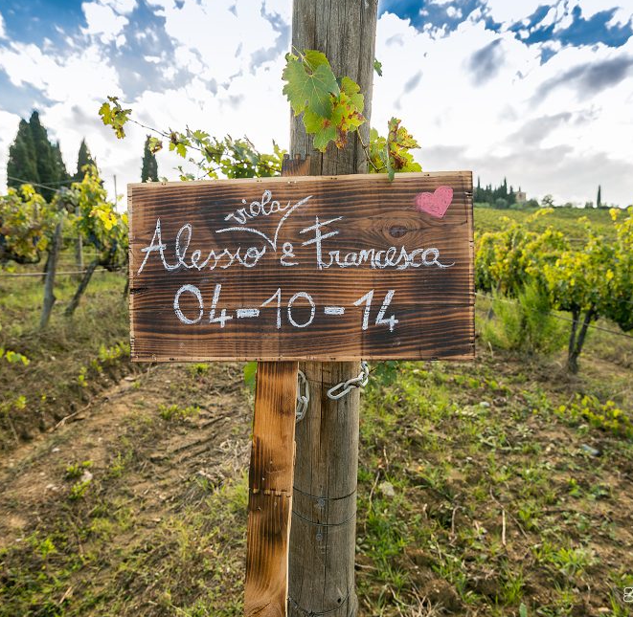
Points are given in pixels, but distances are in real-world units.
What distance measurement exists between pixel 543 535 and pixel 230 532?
1.88 m

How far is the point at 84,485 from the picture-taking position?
9.07 ft

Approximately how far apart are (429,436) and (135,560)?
224 cm

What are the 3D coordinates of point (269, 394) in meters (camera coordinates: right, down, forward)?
(-0.13, 0.25, 1.08)

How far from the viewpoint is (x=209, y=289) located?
1107 mm

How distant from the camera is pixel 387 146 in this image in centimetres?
104

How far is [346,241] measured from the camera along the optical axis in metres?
1.08

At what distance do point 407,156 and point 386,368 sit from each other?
94 centimetres

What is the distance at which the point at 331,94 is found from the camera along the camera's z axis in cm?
104

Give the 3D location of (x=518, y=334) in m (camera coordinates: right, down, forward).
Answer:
(3.07, 0.39, 5.67)

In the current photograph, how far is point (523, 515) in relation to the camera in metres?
2.38

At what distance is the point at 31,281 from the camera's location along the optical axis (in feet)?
33.2

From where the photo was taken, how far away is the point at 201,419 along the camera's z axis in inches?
149

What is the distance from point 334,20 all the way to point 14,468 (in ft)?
12.7

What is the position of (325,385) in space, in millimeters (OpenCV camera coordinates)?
(31, 262, 1293)

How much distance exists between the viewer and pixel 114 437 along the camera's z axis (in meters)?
3.44

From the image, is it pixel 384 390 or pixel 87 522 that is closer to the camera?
pixel 87 522

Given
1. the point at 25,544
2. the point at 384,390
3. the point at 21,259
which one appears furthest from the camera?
the point at 21,259

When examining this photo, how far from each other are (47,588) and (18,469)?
1.42m

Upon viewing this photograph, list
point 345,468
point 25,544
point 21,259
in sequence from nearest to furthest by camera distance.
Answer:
point 345,468
point 25,544
point 21,259

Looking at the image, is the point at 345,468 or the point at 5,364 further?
the point at 5,364

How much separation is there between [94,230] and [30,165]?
34.8 meters

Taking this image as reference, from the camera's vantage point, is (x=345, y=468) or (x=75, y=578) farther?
(x=75, y=578)
